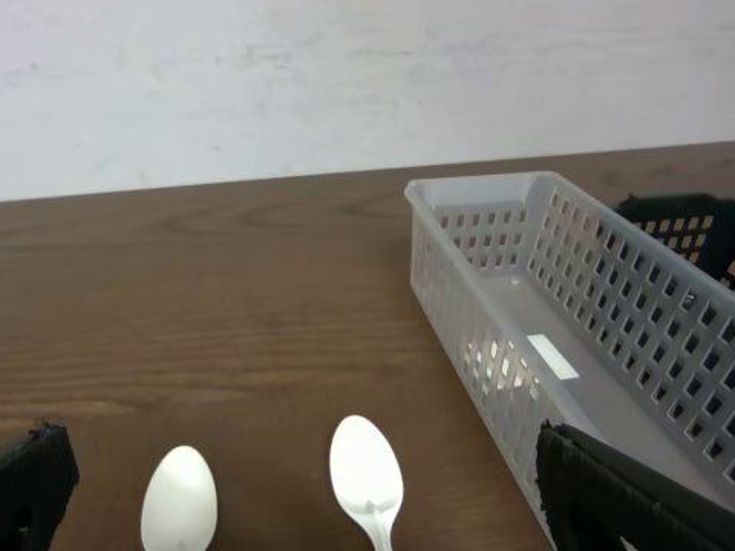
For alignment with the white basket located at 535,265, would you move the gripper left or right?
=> right
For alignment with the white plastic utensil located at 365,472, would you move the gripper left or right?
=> right
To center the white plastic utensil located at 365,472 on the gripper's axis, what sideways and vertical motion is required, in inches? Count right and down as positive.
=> (1.4, 5.4)
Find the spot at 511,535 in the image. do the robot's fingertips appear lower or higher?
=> higher
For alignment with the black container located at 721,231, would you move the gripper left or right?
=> right
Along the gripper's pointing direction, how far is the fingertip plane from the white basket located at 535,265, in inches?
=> 12.0
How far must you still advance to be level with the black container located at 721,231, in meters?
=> 0.272
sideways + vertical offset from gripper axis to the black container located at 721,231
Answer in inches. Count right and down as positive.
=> (12.3, 2.3)
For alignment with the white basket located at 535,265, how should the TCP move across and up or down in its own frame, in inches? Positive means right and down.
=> (7.7, 4.0)
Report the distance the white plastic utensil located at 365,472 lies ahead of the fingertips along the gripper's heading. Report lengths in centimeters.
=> 12.0
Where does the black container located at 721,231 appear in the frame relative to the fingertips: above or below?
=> above
